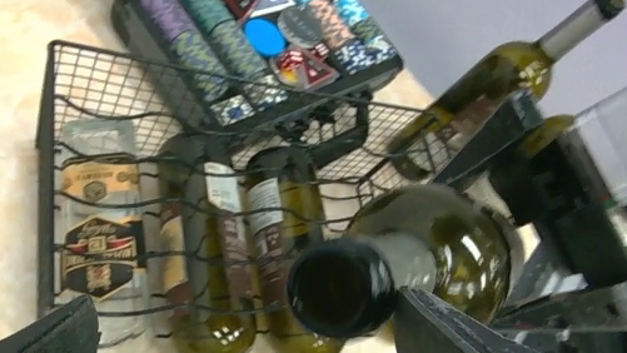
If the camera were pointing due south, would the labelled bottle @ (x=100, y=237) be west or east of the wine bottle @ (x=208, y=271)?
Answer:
east
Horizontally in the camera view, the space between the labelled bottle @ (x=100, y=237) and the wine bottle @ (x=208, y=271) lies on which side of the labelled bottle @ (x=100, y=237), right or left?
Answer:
right
